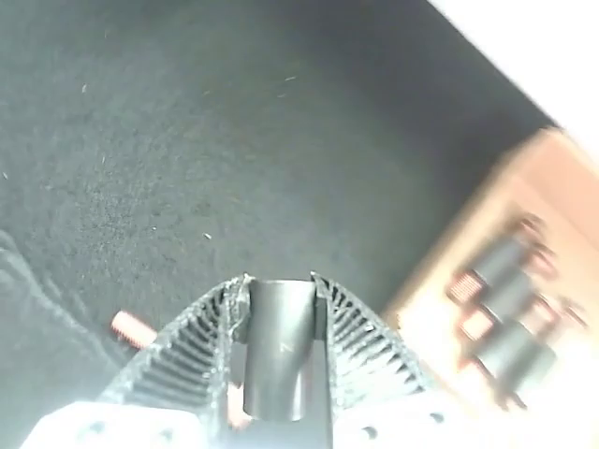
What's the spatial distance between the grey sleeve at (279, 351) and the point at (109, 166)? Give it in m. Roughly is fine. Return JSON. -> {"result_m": 0.16}
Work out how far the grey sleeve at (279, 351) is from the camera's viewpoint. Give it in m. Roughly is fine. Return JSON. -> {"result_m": 0.12}
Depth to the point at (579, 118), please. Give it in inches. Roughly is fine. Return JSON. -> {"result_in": 11}
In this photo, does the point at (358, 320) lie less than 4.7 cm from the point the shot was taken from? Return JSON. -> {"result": false}
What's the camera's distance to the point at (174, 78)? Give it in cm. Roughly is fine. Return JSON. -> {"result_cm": 25}
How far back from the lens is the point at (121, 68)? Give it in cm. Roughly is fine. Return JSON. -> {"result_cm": 24}
